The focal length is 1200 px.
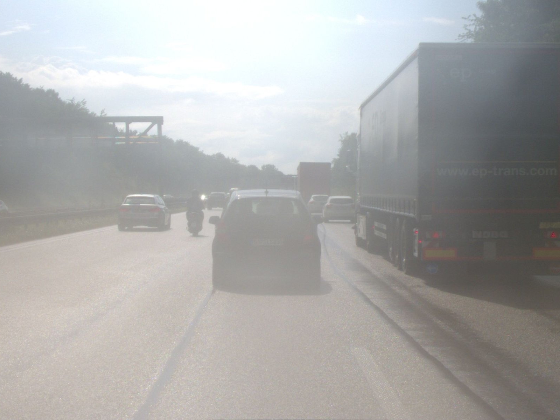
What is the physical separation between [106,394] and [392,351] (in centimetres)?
345

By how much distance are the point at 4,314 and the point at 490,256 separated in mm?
8200

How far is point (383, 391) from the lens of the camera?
30.0 ft

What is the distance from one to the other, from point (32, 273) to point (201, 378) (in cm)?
1235

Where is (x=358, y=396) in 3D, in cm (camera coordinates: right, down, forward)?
(59, 138, 897)

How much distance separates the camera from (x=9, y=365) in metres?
10.4

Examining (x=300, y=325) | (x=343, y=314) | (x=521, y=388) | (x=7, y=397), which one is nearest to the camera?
(x=7, y=397)

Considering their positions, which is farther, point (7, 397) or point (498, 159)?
point (498, 159)

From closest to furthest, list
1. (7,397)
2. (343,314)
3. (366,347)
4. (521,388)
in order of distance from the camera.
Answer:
(7,397)
(521,388)
(366,347)
(343,314)

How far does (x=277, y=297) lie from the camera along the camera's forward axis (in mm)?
18037

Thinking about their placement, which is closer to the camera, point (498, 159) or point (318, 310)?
point (318, 310)

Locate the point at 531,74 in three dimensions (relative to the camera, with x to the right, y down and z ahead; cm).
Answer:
(403, -216, 1925)

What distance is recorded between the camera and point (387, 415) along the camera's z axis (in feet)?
26.5

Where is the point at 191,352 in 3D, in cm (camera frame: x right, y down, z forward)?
(-84, 135, 1137)

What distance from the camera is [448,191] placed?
761 inches

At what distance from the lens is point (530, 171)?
1926 cm

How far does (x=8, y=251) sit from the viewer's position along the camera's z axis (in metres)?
29.3

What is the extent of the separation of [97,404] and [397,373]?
8.71 feet

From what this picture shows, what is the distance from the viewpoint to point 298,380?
9651 mm

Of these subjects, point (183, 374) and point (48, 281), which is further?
point (48, 281)

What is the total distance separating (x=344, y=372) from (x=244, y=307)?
5843mm

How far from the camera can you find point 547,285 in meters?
19.5

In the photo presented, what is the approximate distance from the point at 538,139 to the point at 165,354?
9.77 m
